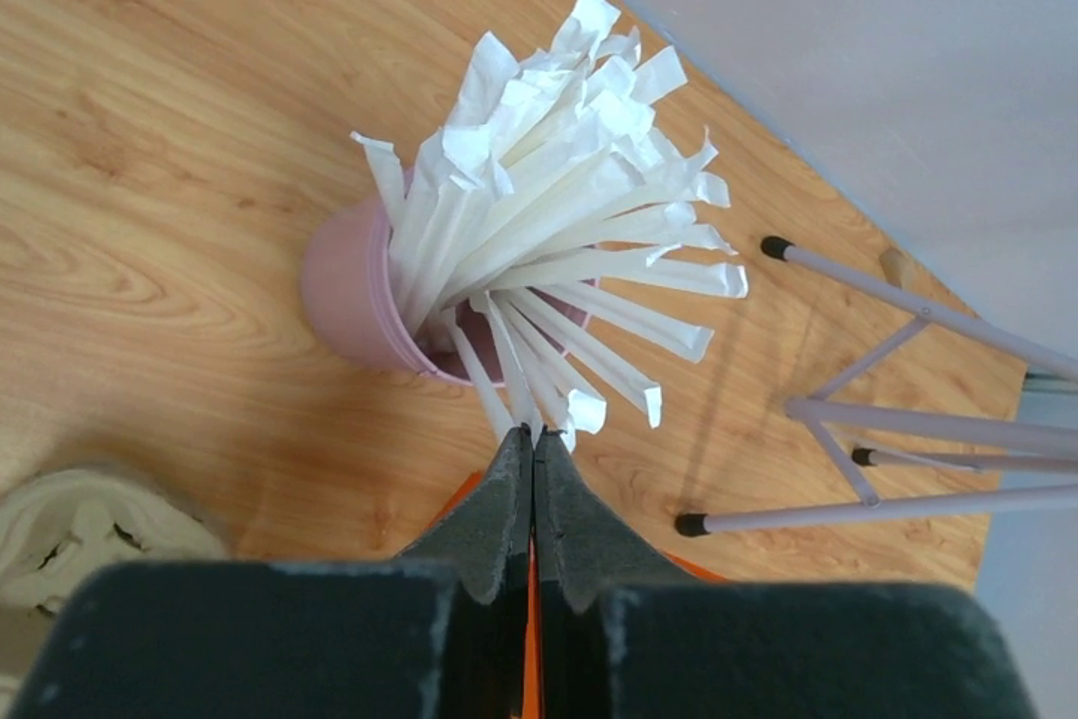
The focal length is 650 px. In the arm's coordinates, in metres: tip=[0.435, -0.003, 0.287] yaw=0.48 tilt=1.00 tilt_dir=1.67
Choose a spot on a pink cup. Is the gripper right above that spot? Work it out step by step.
Pink cup: pixel (345, 288)
Spot straight below the gripper: (301, 394)
Gap right in the image ≈ 0.000 m
Gap up in the image ≈ 0.053 m
Image right, in the arm's axes = (cos(yaw), sin(yaw)) = (cos(0.48), sin(0.48)) = (0.887, 0.462)
Image up, in the arm's axes = (-sin(yaw), cos(yaw)) = (-0.462, 0.887)
Move = gap right × image right + gap up × image up = 0.000 × (0.887, 0.462) + 0.053 × (-0.462, 0.887) = (-0.024, 0.047) m
Goal = tip + move = (0.435, -0.003) + (-0.024, 0.047) = (0.411, 0.044) m
Length of the move = √((-0.024)² + 0.047²) = 0.053 m
Lined up (within 0.02 m)? 0.053 ≥ 0.02, so no
